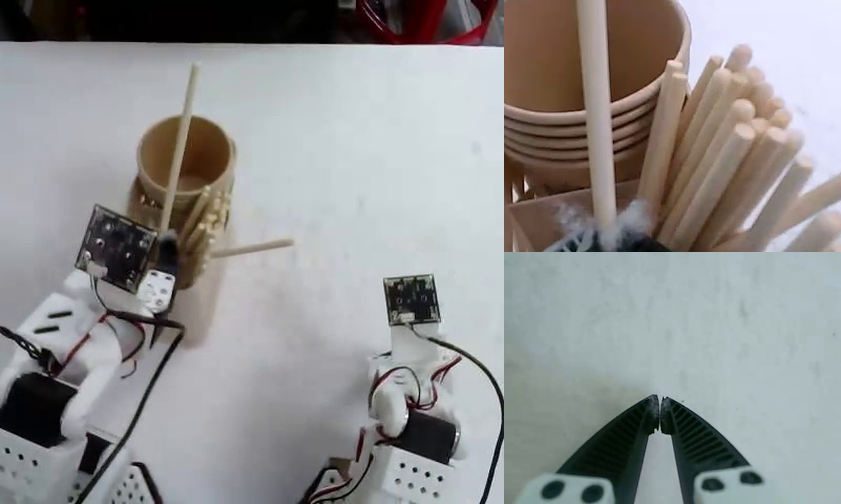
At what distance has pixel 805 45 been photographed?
354mm

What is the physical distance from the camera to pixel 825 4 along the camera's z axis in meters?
0.38

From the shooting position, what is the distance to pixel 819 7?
380 millimetres

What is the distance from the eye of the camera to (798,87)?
0.33 meters

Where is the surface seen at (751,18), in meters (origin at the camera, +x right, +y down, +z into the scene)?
(0.063, -0.088, 0.371)

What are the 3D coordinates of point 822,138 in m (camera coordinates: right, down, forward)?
(0.099, 0.009, 0.306)

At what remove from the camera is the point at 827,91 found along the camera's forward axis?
328 mm

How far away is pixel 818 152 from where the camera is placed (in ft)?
0.99

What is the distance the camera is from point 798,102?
0.32 m

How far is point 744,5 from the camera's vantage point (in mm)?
379

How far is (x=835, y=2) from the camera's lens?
384 mm
